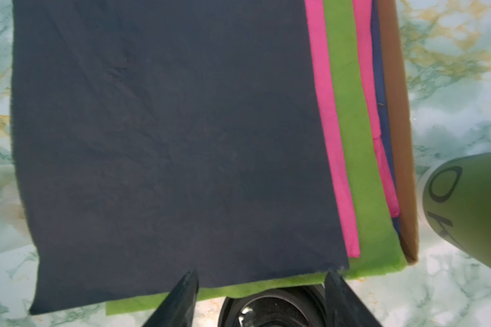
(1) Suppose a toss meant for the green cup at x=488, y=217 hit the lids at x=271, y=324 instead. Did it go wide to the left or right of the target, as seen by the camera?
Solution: Left
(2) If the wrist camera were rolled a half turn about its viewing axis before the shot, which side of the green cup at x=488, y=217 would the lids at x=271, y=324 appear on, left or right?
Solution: Right
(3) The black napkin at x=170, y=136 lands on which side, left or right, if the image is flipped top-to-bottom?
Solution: Left
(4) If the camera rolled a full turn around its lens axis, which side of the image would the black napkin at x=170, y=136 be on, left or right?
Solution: Left
